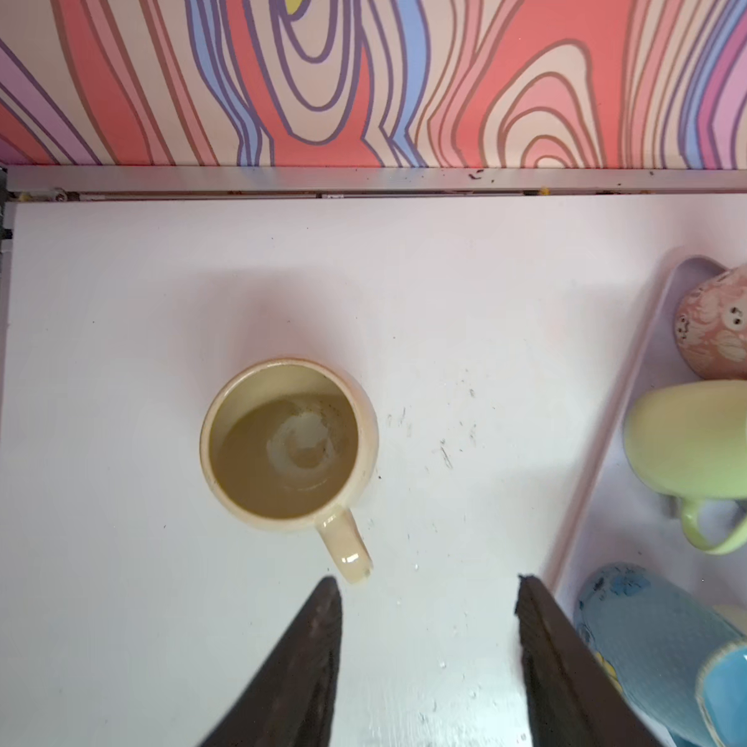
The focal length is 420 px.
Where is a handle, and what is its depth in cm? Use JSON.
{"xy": [346, 556], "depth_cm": 23.3}
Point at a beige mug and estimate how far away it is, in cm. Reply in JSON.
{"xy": [288, 439], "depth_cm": 29.7}
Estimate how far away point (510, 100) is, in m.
0.332
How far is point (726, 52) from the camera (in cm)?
31.5
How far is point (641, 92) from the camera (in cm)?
34.1
